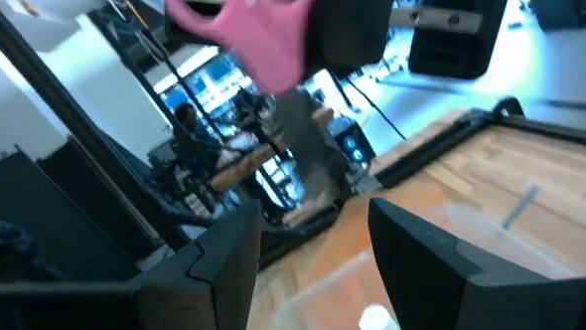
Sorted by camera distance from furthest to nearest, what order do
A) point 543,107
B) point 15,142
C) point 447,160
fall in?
point 15,142 > point 543,107 > point 447,160

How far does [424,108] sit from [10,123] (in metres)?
4.156

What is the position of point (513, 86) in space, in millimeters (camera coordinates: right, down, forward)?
(1823, -643, 2649)

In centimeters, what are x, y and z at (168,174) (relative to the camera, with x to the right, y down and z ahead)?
(-75.1, 5.6, 194.3)

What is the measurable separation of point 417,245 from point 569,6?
12.621 ft

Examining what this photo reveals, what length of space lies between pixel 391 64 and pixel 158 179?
4.229m

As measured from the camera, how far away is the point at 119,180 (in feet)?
2.118

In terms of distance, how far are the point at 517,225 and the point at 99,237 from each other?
3.529 metres

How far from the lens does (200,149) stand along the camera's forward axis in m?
2.021

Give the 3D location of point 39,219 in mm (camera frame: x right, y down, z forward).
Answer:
(-2157, 460, 2711)

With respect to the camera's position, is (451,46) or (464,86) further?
(464,86)

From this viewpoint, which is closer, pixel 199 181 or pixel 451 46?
pixel 451 46

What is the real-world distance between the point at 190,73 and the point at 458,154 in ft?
10.945

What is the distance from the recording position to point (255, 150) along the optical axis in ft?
5.857

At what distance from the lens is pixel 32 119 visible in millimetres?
3245

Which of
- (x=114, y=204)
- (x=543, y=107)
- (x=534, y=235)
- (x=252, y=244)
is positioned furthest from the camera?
(x=114, y=204)

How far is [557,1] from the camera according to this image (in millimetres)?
2838

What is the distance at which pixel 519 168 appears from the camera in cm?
56.3

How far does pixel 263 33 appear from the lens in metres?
0.125

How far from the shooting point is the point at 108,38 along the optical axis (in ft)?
6.752

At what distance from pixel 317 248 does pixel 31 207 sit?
303.1cm

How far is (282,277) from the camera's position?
2.261ft

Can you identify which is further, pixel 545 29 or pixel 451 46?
pixel 545 29
